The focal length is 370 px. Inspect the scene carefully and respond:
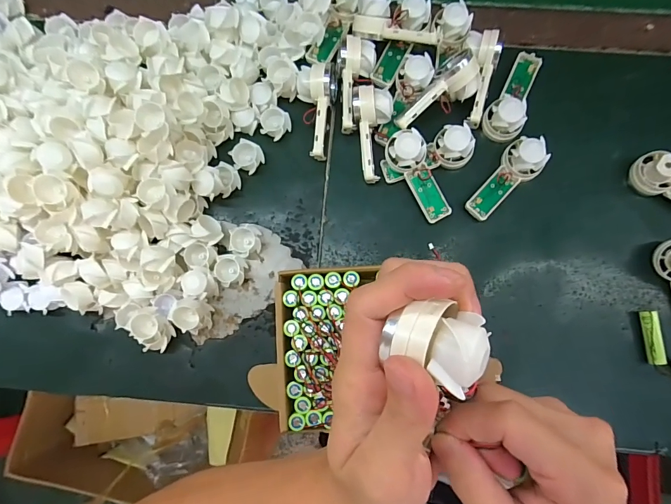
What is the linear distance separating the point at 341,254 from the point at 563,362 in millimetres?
241

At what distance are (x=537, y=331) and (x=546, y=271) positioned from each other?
0.060 meters

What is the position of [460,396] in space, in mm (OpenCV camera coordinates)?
(48, 56, 139)

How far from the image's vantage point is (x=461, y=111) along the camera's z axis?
1.188 feet

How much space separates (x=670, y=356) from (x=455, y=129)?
11.76 inches

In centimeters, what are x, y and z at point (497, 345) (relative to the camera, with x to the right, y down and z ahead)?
(15.9, 9.2, 35.5)

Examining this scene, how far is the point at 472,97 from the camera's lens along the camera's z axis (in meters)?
0.359

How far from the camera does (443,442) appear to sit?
176 mm

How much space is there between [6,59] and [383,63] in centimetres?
35.9

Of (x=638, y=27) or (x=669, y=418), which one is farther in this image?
(x=638, y=27)

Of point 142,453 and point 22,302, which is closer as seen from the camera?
point 22,302

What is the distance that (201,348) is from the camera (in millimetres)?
380

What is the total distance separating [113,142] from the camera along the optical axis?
1.113ft

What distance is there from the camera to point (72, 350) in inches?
15.17

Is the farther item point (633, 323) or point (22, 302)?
point (22, 302)

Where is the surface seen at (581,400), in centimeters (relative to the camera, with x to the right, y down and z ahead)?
(23.1, 13.9, 33.2)

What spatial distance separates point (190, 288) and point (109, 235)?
8.5 cm

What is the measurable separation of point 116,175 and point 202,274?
0.111 meters

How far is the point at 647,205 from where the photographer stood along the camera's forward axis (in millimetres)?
358

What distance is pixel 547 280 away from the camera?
354mm

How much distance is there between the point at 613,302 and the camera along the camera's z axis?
345mm

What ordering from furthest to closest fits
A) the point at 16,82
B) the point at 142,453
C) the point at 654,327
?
1. the point at 142,453
2. the point at 16,82
3. the point at 654,327

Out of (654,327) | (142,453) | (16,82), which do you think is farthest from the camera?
(142,453)
